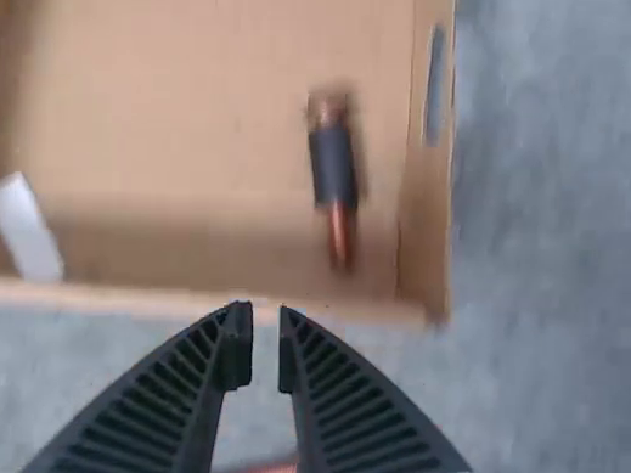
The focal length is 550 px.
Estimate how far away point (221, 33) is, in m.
0.246
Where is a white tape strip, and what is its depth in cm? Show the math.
Position in the image: (23, 227)
Endpoints: (3, 243), (46, 222)
Size in the image = √((46 − 3)² + (243 − 222)²) = 48 px
True size ≈ 2.0 cm
Distance from the camera = focal length × true size / size in the image = 550 × 2.0 / 48 = 22.9 cm
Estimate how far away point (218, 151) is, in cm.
23.8
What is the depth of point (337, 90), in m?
0.239
